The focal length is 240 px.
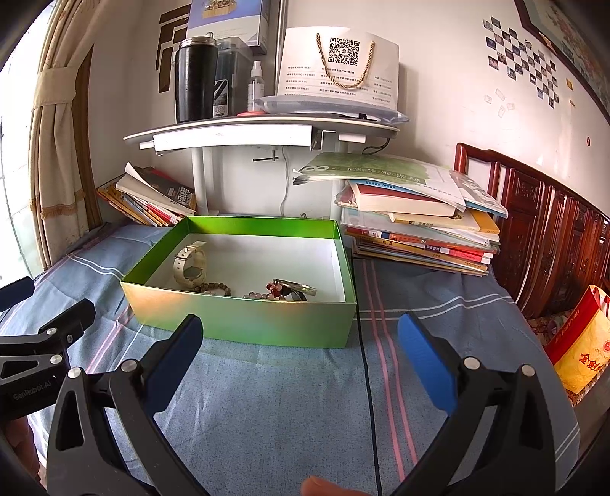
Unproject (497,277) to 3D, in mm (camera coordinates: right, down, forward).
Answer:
(459, 69, 405)

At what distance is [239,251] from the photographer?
42.4cm

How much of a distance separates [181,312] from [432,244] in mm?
394

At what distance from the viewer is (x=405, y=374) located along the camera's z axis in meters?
0.214

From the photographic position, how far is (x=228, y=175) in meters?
0.601

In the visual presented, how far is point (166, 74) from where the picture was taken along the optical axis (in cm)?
45.2

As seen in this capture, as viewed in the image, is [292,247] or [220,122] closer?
[220,122]

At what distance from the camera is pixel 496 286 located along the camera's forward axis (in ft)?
1.119

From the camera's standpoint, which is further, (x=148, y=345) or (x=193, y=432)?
(x=148, y=345)

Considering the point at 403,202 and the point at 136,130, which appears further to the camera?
the point at 136,130

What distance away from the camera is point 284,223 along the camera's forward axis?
15.59 inches

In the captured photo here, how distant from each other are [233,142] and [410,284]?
0.335m

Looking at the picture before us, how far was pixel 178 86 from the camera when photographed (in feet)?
0.923

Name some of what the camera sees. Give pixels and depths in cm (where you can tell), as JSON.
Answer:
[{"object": "brown bead bracelet", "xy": [217, 286]}, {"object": "green open box", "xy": [244, 321], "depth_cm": 23.4}, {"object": "cream wristwatch", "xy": [190, 263], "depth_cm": 33.8}, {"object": "thin black cable", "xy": [368, 382]}, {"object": "red-yellow bag", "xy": [580, 343]}, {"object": "metal bangle", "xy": [290, 290]}]

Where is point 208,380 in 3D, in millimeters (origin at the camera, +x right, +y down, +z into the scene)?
(-99, 140, 206)

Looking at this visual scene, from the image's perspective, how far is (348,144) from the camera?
0.479 meters

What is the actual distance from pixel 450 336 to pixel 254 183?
56.4cm

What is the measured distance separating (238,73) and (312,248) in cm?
37.8
